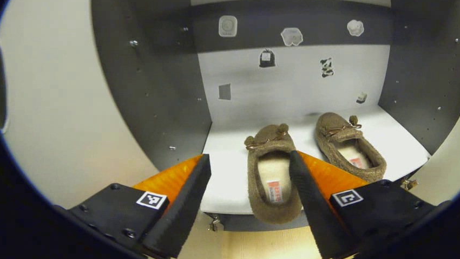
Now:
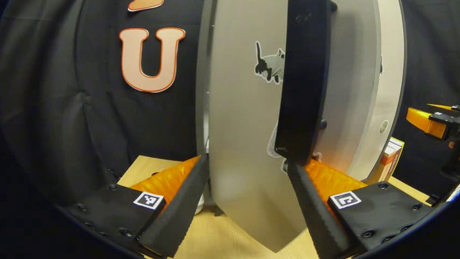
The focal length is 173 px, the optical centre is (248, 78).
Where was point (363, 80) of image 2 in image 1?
moved
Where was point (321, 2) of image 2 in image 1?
moved
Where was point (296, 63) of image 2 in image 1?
moved
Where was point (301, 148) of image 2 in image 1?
moved
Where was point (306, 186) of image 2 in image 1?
on the gripper
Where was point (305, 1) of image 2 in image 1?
moved
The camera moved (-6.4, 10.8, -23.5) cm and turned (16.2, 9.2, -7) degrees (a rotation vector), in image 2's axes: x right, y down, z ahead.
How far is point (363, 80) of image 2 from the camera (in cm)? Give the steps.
Same point in image 1: it moved, so can't triangulate
Depth ≈ 10.0 cm
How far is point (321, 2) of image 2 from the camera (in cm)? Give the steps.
Same point in image 1: it moved, so can't triangulate
Depth ≈ 9.4 cm
